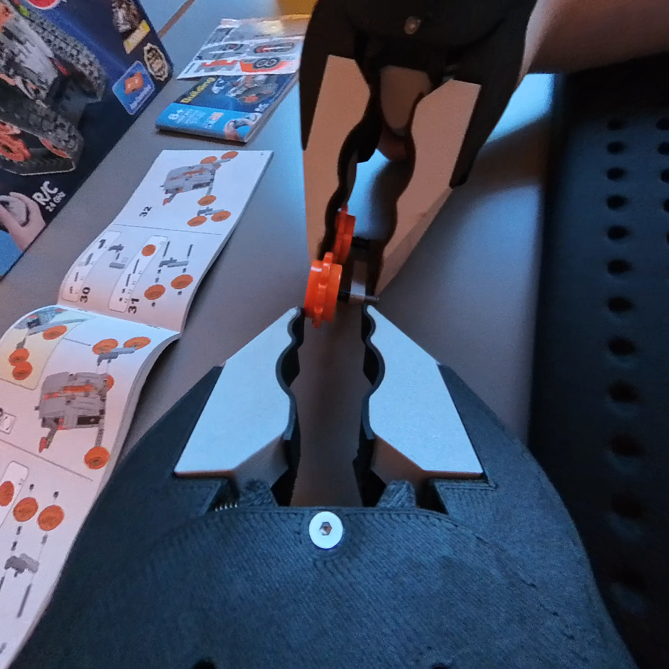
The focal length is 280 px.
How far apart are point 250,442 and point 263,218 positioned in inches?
7.77

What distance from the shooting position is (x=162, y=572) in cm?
4.5

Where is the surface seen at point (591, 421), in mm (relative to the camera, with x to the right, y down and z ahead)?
(105, 36, 115)

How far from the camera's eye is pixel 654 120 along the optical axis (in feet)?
0.543

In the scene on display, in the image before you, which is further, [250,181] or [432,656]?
[250,181]

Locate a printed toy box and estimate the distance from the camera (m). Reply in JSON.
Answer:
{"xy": [61, 90], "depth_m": 0.257}

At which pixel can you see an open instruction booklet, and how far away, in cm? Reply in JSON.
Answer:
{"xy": [155, 253], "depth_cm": 22.1}

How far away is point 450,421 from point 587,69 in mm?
292

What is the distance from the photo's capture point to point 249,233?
220mm

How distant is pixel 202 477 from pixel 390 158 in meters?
0.215

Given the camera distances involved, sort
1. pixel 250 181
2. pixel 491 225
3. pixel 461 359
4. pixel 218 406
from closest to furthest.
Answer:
pixel 218 406 → pixel 461 359 → pixel 491 225 → pixel 250 181

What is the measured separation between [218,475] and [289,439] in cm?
1.8

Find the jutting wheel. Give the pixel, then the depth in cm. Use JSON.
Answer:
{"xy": [322, 289], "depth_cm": 13.4}

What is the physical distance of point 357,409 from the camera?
153mm

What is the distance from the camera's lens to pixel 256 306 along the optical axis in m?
0.191

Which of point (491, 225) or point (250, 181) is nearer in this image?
point (491, 225)

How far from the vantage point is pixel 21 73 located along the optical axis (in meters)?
0.232

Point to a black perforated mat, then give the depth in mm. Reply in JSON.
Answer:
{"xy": [615, 289], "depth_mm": 132}

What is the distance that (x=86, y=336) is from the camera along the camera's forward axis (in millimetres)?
188

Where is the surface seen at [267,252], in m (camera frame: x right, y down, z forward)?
(-0.050, -0.061, 0.209)

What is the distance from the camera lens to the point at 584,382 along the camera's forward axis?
12.1cm
